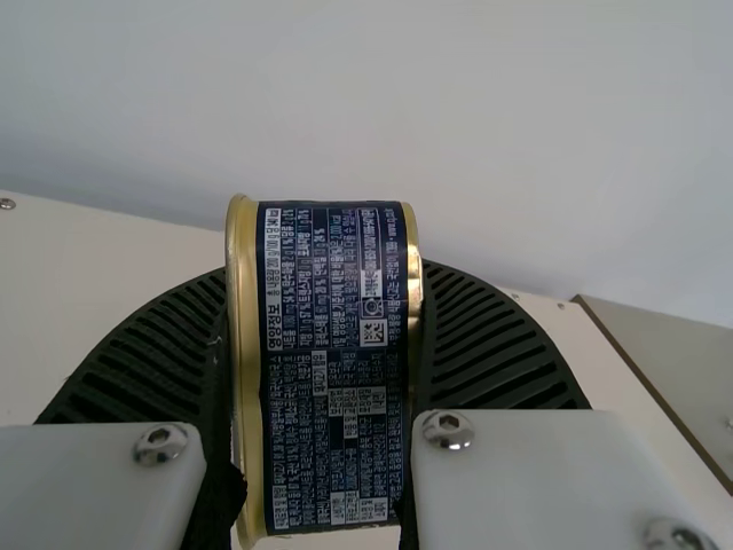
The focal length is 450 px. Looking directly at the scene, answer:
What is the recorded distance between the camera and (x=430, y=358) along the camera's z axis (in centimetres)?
9.4

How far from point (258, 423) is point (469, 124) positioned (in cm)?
49.1

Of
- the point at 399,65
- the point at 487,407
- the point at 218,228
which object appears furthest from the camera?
the point at 218,228

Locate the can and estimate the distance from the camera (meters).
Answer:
[332, 447], 0.111 meters

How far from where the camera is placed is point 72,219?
41.3 cm

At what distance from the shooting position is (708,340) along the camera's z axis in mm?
1097

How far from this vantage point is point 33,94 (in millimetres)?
386

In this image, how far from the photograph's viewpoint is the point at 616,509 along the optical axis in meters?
0.058

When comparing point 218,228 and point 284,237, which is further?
point 218,228

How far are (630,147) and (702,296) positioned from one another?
2.077 ft

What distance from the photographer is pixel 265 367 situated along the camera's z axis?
107 millimetres

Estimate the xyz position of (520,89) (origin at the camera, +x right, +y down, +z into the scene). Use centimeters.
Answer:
(17.6, -20.4, 50.9)

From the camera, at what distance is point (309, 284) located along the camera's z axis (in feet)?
0.356

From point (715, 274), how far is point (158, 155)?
3.583 feet

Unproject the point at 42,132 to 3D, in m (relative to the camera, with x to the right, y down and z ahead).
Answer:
(-0.299, -0.125, 0.408)

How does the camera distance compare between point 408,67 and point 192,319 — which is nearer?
point 192,319

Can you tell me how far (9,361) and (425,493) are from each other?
35.2cm

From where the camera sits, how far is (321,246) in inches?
4.32
